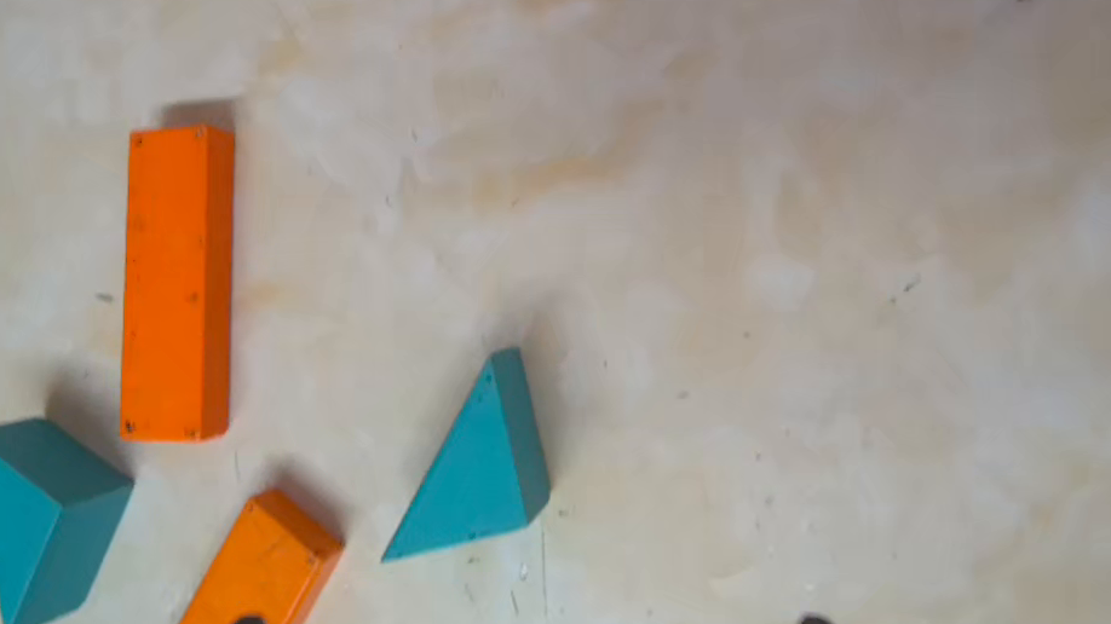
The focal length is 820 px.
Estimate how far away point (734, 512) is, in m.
0.216
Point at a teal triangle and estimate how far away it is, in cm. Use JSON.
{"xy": [475, 467], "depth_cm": 21.2}
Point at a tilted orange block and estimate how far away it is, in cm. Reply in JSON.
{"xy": [274, 567], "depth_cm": 23.3}
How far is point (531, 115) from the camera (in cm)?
24.2
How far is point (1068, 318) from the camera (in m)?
0.204
